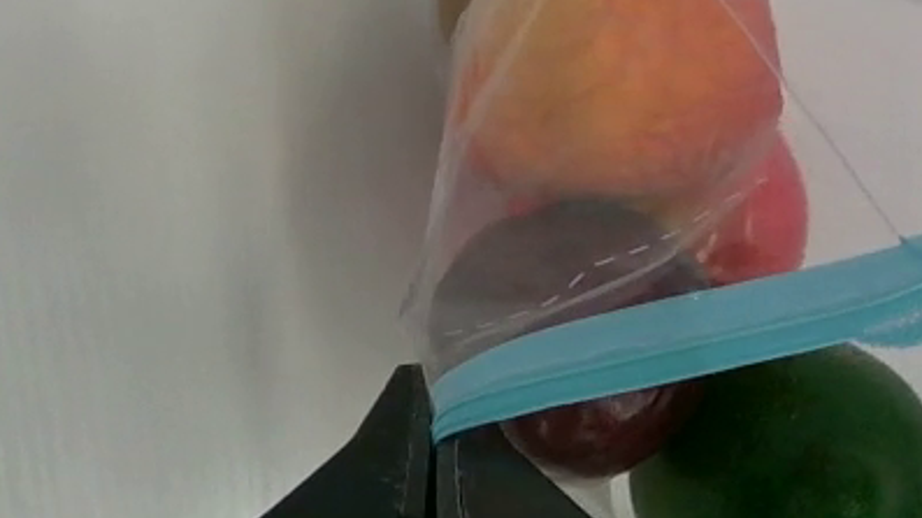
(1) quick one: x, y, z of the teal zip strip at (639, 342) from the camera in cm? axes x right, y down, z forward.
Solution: (2.9, 1.0, 12.5)
